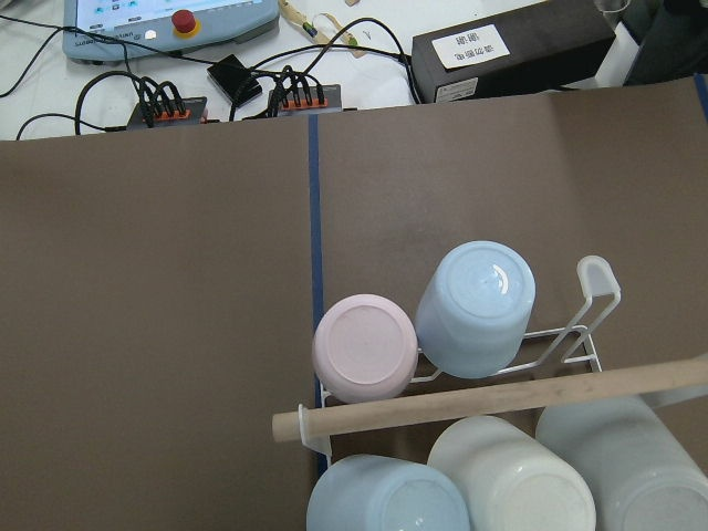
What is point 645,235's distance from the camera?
470mm

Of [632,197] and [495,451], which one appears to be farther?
[632,197]

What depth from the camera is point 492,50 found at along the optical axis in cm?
60.1

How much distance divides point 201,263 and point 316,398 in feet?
0.55

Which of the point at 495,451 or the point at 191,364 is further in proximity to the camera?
the point at 191,364

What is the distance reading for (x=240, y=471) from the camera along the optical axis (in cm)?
41.3

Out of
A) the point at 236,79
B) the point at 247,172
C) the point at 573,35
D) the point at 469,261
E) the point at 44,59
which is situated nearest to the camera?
the point at 469,261

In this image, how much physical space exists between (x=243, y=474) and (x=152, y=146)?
1.111ft

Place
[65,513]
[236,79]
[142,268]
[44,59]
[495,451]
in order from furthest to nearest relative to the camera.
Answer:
1. [44,59]
2. [236,79]
3. [142,268]
4. [65,513]
5. [495,451]

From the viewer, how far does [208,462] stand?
41.7 centimetres

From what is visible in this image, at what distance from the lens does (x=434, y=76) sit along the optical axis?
595mm

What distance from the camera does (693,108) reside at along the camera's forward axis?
51.6 centimetres

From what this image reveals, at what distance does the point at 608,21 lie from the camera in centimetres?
63.8

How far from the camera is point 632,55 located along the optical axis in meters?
0.67

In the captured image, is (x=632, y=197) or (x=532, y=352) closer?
(x=532, y=352)

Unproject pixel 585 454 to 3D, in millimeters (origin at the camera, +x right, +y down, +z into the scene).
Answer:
(124, 103, 276)

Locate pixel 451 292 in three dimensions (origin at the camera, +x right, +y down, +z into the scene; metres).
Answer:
(0.055, 0.017, 0.294)

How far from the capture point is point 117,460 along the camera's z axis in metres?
0.42

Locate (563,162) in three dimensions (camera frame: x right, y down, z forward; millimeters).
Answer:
(205, -100, 502)

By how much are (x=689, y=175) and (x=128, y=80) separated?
26.86 inches

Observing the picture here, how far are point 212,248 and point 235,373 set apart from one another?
0.12 meters

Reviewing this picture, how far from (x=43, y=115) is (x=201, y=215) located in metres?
0.31

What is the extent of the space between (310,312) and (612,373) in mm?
263
